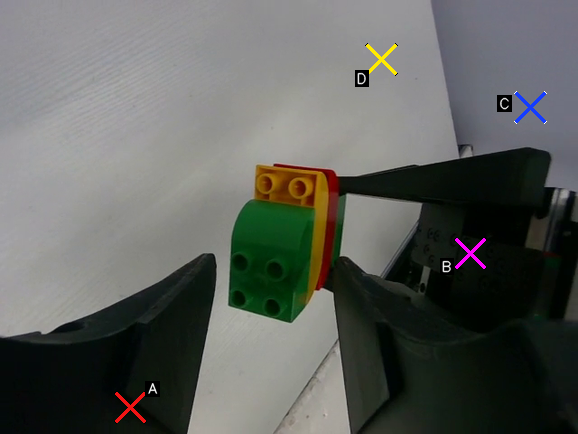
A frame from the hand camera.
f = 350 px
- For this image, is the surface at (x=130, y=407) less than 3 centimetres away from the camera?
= no
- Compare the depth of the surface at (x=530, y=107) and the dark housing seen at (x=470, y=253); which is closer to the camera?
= dark housing seen at (x=470, y=253)
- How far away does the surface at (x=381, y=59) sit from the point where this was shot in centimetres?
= 46.4
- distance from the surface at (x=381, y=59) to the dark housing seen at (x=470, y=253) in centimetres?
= 37.5
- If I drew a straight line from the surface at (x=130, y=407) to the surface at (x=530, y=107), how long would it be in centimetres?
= 73.2
